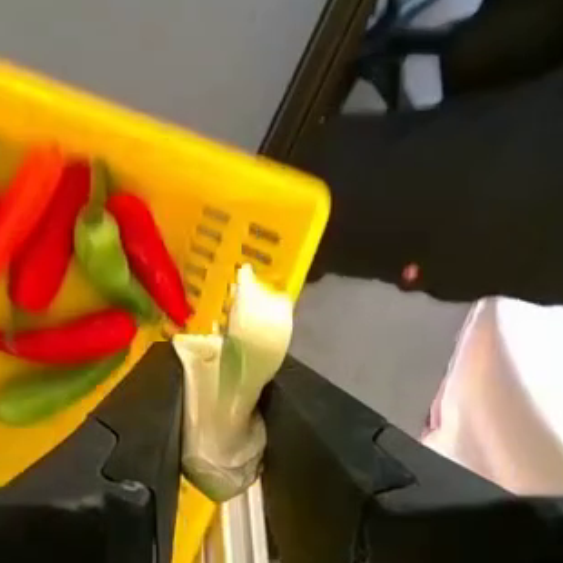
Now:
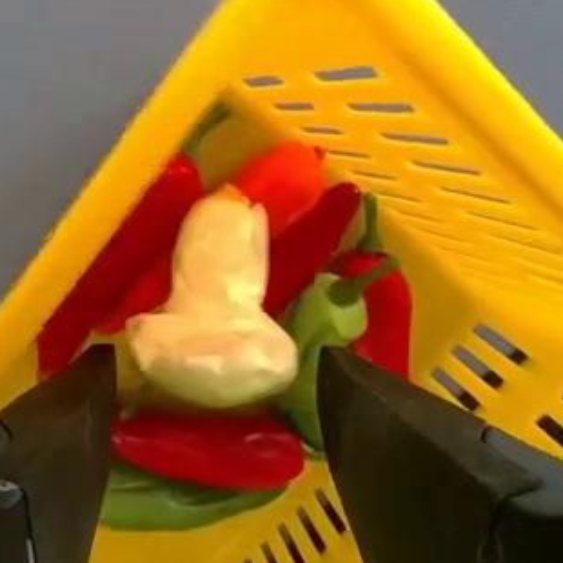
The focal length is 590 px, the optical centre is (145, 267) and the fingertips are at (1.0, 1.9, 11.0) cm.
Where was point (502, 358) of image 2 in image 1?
[219, 222]
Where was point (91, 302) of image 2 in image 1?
out of view
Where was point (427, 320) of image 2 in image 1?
[171, 216]
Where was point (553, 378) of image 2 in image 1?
[242, 220]
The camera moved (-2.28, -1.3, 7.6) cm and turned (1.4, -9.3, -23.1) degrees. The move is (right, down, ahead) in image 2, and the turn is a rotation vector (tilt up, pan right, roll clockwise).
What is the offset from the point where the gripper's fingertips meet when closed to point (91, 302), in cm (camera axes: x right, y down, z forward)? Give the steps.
Same point in image 1: out of view, so can't triangulate
Depth ≈ 11.6 cm
Right of the camera = (x − centre x) × depth / focal length = (91 − 145) × 11.6 / 590 = -1.1 cm
Down from the camera = (y − centre y) × depth / focal length = (302 − 267) × 11.6 / 590 = 0.7 cm
From the fingertips = (right, down, depth) − fingertips = (-1.1, 0.7, 11.6) − (1.0, 1.9, 11.0) = (-2.1, -1.2, 0.6) cm
Is that point where the fingertips would close? maybe
